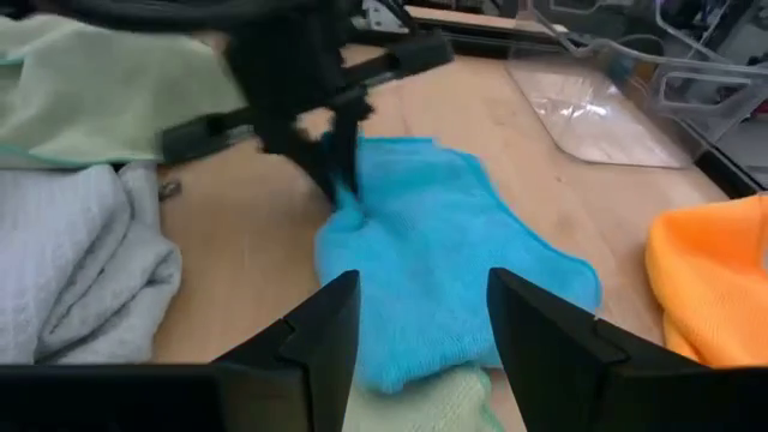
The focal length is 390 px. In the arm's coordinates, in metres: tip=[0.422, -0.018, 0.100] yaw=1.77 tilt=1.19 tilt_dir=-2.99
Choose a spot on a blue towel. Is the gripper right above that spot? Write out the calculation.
Blue towel: pixel (414, 258)
Going straight down, the gripper lands at: (385, 419)
Gap right in the image ≈ 0.017 m
Gap up in the image ≈ 0.093 m
Image right, in the arm's axes = (cos(yaw), sin(yaw)) = (cos(1.77), sin(1.77)) = (-0.198, 0.980)
Image up, in the arm's axes = (-sin(yaw), cos(yaw)) = (-0.980, -0.198)
Move = gap right * image right + gap up * image up = 0.017 * (-0.198, 0.980) + 0.093 * (-0.980, -0.198) = (-0.095, -0.002) m
New position = tip + move = (0.422, -0.018) + (-0.095, -0.002) = (0.327, -0.020) m
Distance to move = sqrt((-0.095)^2 + (-0.002)^2) = 0.095 m
Lined up (within 0.02 m)? 0.095 >= 0.02, so no
